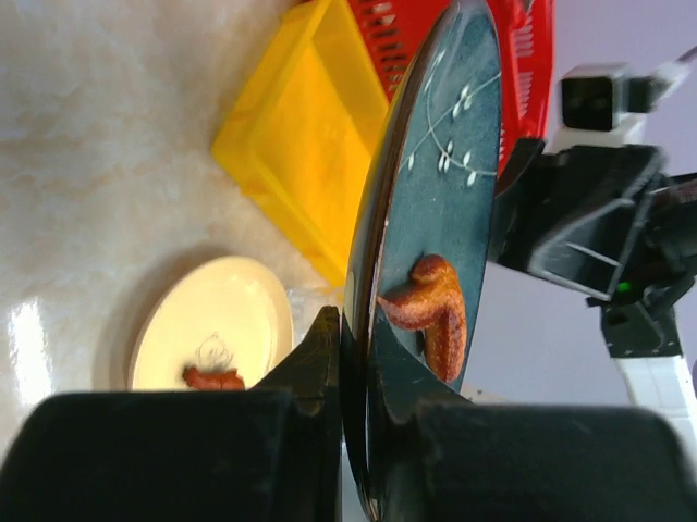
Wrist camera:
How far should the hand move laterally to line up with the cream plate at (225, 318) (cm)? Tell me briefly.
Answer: 12.9 centimeters to the left or so.
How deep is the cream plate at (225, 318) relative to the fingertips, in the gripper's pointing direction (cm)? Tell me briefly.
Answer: Still 14.6 centimeters.
